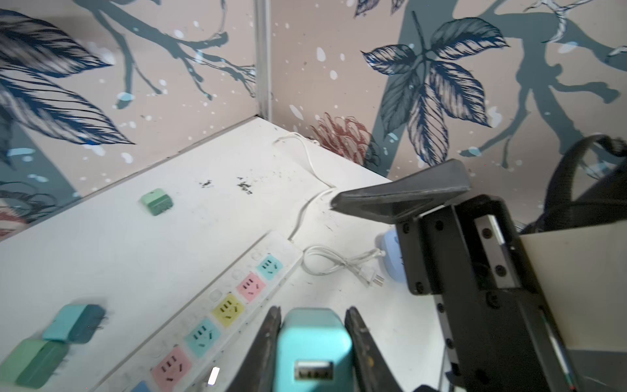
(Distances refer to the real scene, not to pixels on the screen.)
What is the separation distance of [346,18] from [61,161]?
26.89 inches

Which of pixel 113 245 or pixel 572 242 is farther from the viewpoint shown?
pixel 113 245

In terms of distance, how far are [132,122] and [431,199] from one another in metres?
0.650

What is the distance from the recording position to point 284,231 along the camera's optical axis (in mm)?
467

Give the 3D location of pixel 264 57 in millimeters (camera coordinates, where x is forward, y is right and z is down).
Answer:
(728, -159, -412)

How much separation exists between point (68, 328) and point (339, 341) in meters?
0.411

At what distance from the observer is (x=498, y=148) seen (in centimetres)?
49.8

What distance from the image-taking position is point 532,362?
0.098 m

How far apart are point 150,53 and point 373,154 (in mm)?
616

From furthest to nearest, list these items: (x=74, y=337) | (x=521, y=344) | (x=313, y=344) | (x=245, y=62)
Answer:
(x=245, y=62), (x=74, y=337), (x=521, y=344), (x=313, y=344)

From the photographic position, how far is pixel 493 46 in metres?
0.417

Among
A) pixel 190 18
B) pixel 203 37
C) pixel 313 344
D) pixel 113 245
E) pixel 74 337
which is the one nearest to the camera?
pixel 313 344

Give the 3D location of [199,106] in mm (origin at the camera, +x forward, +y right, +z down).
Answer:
(647, -330, -231)

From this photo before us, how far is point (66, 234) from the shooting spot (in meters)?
0.405

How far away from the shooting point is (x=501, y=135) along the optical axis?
0.483 metres

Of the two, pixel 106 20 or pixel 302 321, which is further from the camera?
pixel 106 20

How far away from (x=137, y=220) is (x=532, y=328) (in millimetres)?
570

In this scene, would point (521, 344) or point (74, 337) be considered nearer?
point (521, 344)

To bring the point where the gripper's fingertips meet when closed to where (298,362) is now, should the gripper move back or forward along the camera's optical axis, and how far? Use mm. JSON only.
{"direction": "back", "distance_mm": 24}

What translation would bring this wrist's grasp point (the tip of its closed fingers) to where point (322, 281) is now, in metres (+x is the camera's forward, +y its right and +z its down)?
(0.306, 0.020, 0.103)

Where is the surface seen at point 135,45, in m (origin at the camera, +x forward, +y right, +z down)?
(0.470, -0.378, -0.291)

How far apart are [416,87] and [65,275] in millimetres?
760

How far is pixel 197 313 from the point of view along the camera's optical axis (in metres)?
0.315

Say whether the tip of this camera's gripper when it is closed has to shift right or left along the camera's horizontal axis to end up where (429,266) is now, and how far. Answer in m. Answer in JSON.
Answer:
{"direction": "right", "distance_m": 0.082}

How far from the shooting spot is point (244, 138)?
0.696 metres

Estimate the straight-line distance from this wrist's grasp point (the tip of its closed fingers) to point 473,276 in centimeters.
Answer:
10.1

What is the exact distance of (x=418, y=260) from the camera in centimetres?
15.6
